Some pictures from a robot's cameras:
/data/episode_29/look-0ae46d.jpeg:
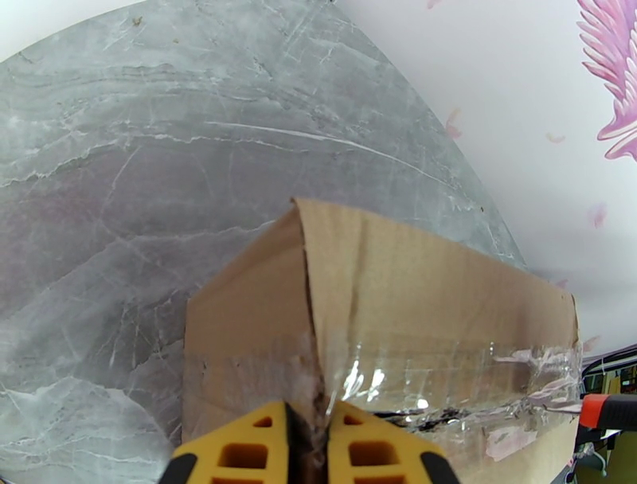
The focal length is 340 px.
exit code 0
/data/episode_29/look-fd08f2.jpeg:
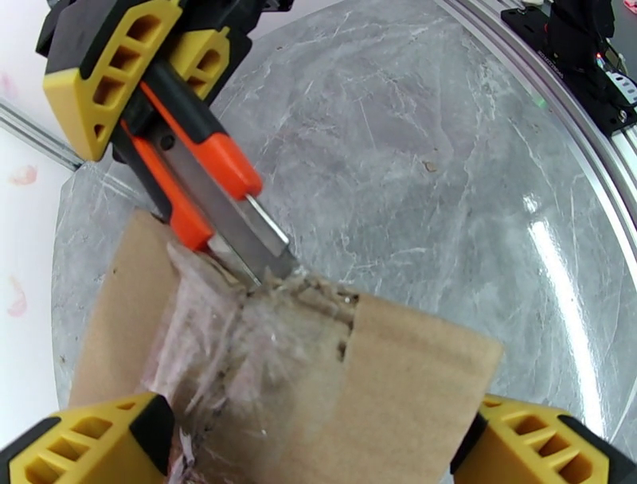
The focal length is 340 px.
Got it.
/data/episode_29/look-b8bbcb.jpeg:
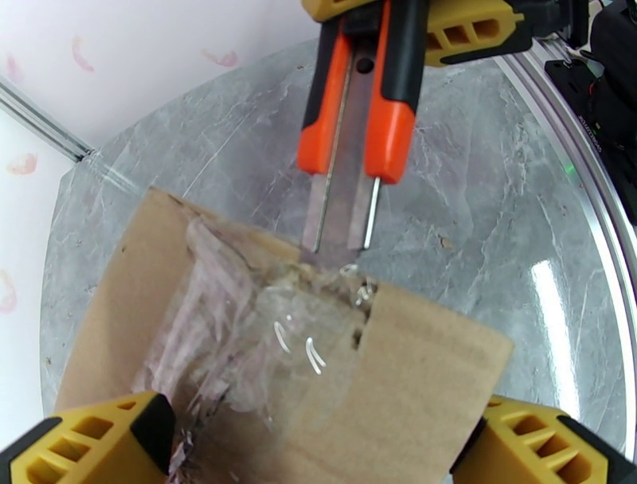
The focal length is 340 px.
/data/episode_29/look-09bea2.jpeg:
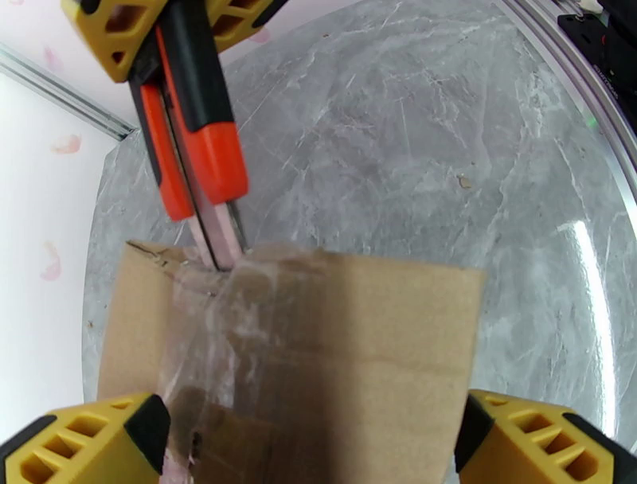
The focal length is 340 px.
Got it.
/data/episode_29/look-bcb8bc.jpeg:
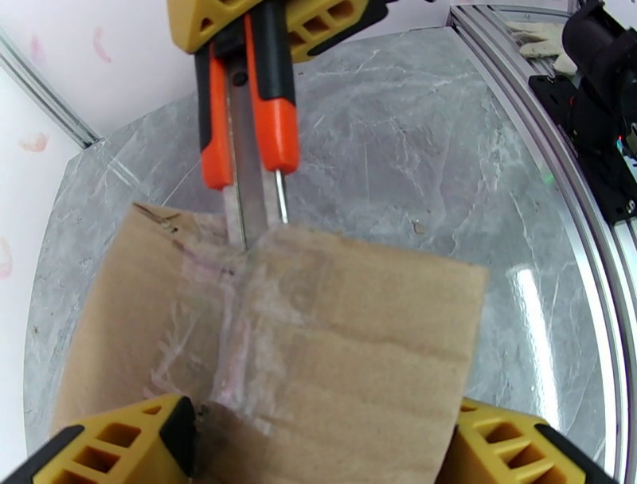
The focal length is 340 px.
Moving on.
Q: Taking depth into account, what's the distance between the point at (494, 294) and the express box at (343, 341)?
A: 20 centimeters
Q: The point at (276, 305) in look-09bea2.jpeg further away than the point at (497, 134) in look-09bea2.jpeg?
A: no
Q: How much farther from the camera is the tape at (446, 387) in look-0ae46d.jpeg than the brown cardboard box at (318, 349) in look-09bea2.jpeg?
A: 3 centimeters
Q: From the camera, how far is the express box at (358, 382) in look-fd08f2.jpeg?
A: 7 centimeters
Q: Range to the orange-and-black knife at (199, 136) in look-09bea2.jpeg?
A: 8 centimeters
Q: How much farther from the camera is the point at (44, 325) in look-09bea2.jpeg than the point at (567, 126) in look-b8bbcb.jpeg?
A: 15 centimeters
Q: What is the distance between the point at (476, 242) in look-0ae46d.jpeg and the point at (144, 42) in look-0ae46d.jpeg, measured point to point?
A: 48 centimeters
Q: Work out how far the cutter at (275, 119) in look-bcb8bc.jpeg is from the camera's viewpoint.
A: 9 centimeters
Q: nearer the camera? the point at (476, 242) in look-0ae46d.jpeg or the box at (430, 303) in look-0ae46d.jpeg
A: the box at (430, 303) in look-0ae46d.jpeg
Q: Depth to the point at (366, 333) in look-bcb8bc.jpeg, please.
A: 7 centimeters
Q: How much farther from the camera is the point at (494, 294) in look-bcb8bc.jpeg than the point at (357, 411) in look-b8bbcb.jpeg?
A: 15 centimeters
